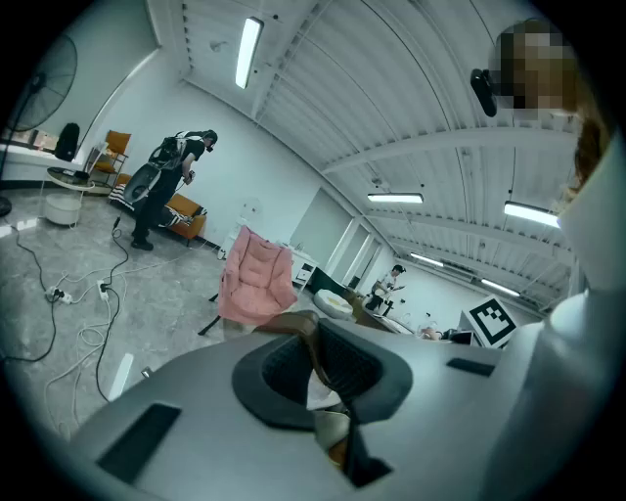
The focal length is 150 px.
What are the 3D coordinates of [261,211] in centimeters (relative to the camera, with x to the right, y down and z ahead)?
(-107.7, -75.8, 291.1)

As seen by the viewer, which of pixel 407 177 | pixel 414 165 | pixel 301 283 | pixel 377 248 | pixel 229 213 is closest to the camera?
pixel 414 165

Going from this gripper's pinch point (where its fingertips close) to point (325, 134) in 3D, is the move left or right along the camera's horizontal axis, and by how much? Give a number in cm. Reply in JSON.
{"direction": "right", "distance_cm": 19.8}

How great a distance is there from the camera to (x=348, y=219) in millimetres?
4303

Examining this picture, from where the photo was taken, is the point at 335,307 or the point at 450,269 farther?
the point at 450,269

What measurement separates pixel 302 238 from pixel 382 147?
255.2cm

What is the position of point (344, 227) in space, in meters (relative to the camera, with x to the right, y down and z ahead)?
(0.921, -0.620, 4.287)

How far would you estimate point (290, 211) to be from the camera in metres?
3.276

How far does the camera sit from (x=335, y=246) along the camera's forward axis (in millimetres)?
4263

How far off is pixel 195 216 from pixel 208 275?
1110 millimetres

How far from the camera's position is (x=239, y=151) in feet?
7.943

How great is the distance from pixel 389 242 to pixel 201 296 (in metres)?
5.375

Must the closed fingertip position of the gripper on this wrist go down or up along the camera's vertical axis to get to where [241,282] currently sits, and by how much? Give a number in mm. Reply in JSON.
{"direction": "down", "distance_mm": 251}

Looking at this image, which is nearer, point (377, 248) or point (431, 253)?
point (431, 253)

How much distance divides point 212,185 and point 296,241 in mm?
2178

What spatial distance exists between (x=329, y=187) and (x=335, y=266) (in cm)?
225.6

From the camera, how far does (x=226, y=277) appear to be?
874 mm

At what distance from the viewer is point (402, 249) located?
496.9 centimetres

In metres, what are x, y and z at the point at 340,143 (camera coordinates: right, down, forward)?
(0.482, -1.867, 2.273)

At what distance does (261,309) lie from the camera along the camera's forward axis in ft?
3.308

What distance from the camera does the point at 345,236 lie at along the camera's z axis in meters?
4.336

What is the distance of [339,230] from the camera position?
13.828 feet

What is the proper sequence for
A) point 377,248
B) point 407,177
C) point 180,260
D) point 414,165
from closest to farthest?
1. point 180,260
2. point 414,165
3. point 407,177
4. point 377,248

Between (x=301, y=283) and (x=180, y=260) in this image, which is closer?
(x=180, y=260)

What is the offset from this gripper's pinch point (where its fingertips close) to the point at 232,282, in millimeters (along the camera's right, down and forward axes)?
(-550, 173, 787)

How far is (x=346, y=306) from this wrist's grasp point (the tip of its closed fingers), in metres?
3.329

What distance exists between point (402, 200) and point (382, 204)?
3.950ft
